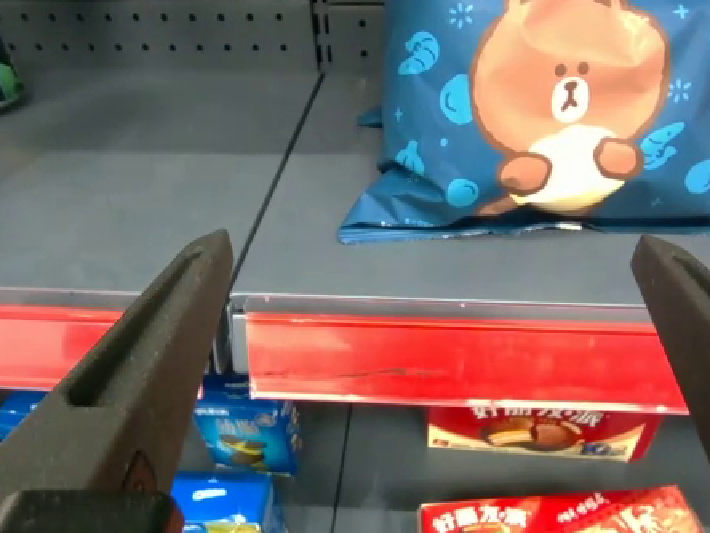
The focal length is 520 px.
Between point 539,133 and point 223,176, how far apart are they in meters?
0.192

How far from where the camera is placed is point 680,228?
253 mm

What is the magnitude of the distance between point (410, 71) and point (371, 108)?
0.154 meters

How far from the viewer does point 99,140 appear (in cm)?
37.7

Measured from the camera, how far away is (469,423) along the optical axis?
606 mm

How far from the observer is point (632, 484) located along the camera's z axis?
0.570 m

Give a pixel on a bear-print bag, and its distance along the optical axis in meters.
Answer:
(562, 108), 0.218 meters

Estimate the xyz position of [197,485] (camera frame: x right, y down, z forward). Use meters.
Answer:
(-0.146, 0.205, 0.500)

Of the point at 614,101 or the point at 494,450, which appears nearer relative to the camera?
the point at 614,101

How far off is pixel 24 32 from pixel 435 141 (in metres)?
0.442

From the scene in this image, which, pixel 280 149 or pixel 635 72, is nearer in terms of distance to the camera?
pixel 635 72

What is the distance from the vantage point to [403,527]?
0.561 m

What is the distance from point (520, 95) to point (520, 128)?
0.56 inches

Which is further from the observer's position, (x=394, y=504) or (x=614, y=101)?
(x=394, y=504)

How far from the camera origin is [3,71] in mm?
413

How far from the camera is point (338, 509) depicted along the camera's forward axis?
0.585 metres

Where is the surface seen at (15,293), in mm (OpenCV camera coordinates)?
(-159, 13, 258)

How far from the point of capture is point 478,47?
0.716ft
